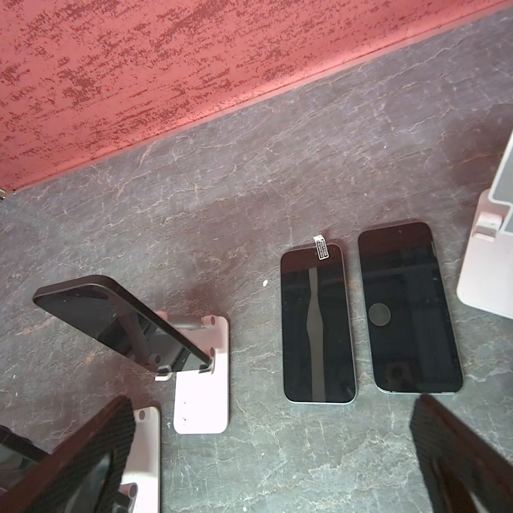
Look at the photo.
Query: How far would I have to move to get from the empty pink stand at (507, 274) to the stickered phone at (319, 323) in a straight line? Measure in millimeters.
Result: 167 mm.
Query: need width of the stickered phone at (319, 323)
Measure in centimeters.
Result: 6.8 cm.
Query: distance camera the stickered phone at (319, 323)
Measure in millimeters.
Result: 291 mm.
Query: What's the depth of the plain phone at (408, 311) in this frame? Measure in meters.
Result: 0.264 m.
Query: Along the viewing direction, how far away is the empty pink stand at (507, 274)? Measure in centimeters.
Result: 24.6 cm.
